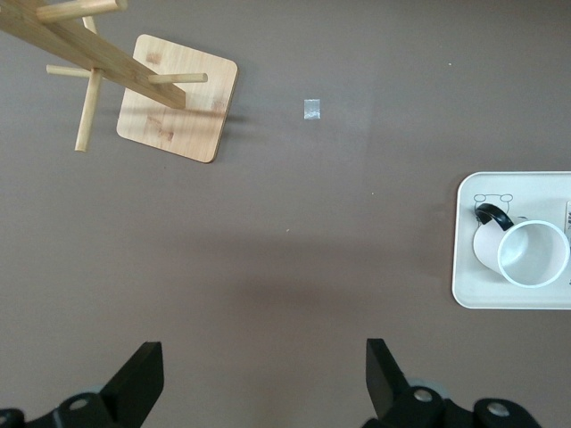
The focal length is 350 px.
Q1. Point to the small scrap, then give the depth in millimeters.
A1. (x=311, y=108), 531 millimeters

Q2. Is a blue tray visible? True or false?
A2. false

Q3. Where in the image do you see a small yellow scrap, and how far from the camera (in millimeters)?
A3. small yellow scrap not visible

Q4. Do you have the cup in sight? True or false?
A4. true

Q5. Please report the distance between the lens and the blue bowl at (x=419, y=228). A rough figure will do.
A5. not found

